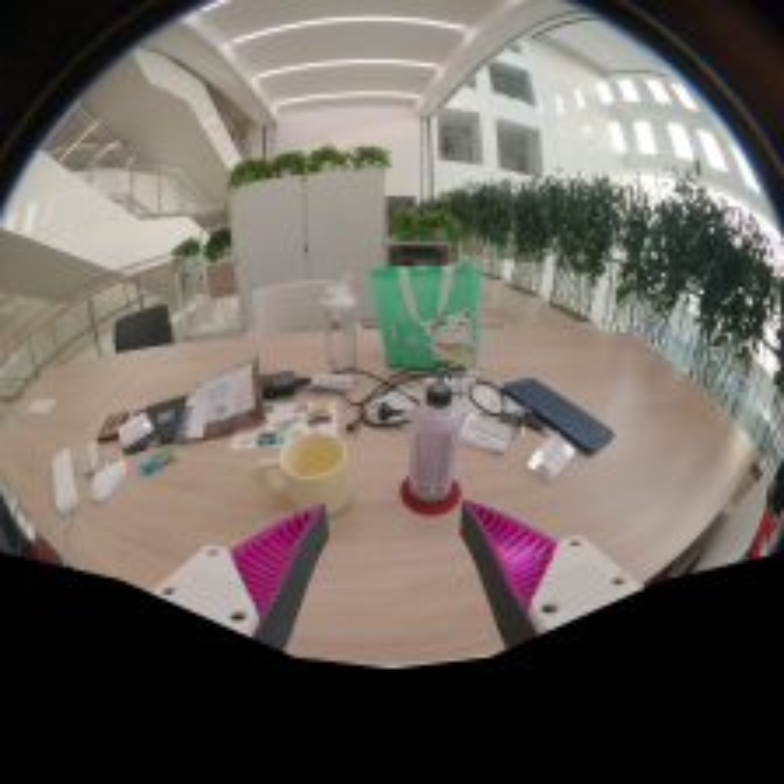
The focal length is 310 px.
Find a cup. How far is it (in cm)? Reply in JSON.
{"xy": [309, 460], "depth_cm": 43.6}
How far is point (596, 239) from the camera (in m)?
2.134
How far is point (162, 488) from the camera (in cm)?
40.5
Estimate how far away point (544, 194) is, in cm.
258.4
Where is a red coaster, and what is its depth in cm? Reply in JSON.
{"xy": [421, 509], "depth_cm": 41.1}
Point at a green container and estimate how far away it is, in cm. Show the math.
Pixel: (428, 316)
Opposite edges: (379, 316), (477, 316)
Size in the image = 477 - 379 = 98 px
Real size: about 24.4 cm
Depth = focal length * real size / size in the image = 310 * 24.4 / 98 = 77.2 cm
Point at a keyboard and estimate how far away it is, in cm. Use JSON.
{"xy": [568, 421], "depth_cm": 57.2}
